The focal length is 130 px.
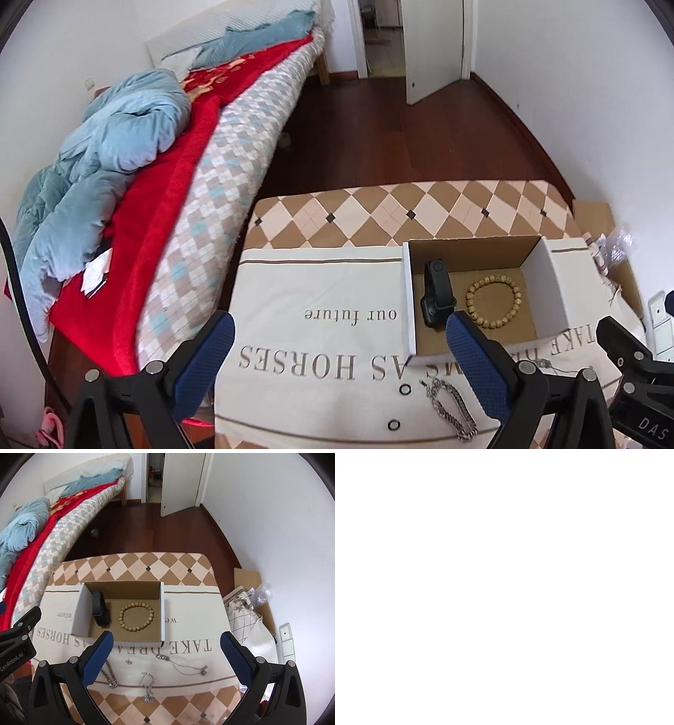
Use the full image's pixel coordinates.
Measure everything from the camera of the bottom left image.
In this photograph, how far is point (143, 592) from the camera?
288mm

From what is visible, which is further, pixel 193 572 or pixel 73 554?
pixel 73 554

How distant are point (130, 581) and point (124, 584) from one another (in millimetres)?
18

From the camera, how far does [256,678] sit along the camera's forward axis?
0.154ft

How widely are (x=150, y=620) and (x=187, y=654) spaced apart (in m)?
0.11

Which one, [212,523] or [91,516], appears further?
[212,523]

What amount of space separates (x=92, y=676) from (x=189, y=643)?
234 mm

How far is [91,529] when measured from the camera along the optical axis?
1210 mm

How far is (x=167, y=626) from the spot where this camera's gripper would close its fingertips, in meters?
0.16

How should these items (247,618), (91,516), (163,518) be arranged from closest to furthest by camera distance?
(247,618), (91,516), (163,518)

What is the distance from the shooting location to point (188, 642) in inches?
10.60

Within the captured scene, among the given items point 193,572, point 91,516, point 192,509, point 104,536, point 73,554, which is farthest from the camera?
point 192,509

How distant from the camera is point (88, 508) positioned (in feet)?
2.04

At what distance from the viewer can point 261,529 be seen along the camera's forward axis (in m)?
0.64

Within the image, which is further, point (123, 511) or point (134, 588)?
point (123, 511)

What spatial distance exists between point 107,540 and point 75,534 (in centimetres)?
62.9

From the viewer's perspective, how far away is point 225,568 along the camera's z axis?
3.398 ft

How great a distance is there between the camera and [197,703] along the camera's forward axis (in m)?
0.20

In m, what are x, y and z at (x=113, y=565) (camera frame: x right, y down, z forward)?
(-0.163, -0.090, 0.360)

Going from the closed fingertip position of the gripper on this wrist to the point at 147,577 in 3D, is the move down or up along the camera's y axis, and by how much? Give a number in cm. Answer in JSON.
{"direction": "up", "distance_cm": 8.4}

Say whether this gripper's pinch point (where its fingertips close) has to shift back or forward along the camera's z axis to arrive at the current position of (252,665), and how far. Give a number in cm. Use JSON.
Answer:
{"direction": "back", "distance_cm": 7.1}

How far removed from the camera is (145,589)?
0.28m

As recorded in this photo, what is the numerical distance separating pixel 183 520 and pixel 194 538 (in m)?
0.39

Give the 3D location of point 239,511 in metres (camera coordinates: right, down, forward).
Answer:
(0.643, -0.731, 0.825)

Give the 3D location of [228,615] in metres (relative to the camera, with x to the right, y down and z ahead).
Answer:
(0.324, 0.109, 0.618)

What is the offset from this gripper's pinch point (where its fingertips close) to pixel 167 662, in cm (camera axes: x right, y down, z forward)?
(0.1, 10.4, 11.4)

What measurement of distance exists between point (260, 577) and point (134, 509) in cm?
174.1
